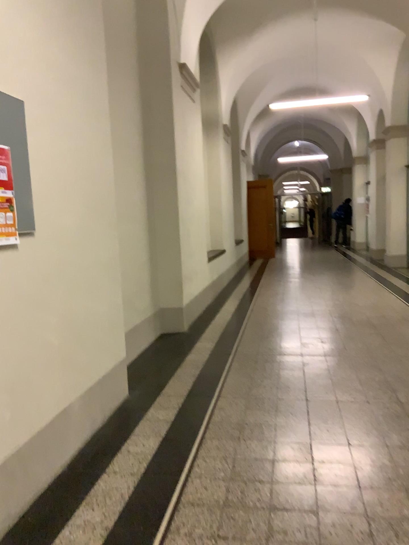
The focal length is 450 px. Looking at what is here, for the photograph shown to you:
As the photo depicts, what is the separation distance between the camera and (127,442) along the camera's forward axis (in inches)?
102

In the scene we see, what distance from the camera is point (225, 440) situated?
8.41 feet

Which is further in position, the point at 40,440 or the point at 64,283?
the point at 64,283

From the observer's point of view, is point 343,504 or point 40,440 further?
point 40,440

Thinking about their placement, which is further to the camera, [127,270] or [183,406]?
[127,270]

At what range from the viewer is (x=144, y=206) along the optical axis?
15.9 ft

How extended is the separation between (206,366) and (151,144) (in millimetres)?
2435

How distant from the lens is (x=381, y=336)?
14.9 ft

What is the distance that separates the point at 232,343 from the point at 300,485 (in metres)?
2.42

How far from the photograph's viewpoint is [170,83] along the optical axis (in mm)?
4898

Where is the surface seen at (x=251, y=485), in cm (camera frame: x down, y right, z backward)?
(103, 22, -213)

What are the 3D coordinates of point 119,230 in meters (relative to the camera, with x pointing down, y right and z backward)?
(-0.29, -0.67, -3.60)

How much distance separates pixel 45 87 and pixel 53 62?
18 cm

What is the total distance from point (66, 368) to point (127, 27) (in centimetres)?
316

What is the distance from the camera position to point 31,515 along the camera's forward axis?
1.97 m

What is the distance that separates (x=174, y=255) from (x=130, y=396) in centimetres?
200

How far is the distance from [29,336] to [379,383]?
99.4 inches

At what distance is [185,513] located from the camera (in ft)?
6.38

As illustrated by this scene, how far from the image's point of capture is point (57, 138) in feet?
7.62

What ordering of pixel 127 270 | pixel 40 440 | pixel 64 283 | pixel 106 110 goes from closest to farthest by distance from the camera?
pixel 40 440, pixel 64 283, pixel 106 110, pixel 127 270

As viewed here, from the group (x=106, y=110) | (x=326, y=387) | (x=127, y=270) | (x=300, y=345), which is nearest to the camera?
(x=106, y=110)

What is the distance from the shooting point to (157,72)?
15.7ft

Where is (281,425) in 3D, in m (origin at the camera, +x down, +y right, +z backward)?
(0.96, 0.47, -2.72)
